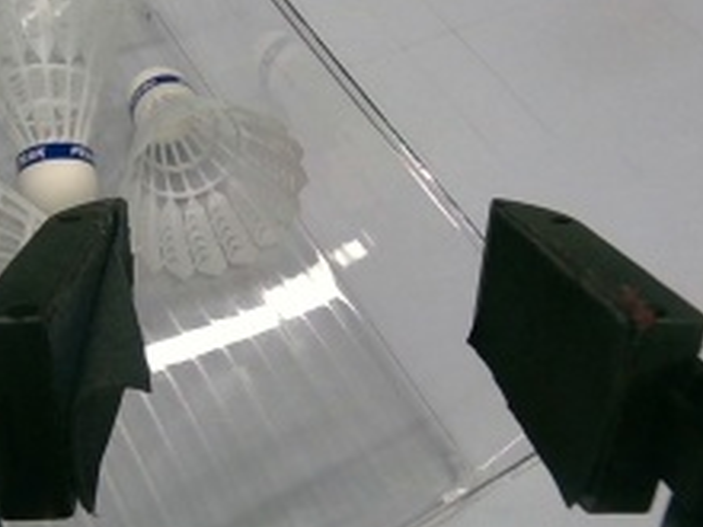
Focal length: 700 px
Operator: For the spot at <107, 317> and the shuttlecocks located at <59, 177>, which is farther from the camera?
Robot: the shuttlecocks located at <59, 177>
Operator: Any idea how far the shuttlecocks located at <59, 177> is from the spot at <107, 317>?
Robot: about 14.0 centimeters
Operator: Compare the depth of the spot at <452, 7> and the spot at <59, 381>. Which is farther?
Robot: the spot at <452, 7>
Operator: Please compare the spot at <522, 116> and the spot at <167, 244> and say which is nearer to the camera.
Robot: the spot at <167, 244>
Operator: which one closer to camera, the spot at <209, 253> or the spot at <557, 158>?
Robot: the spot at <209, 253>
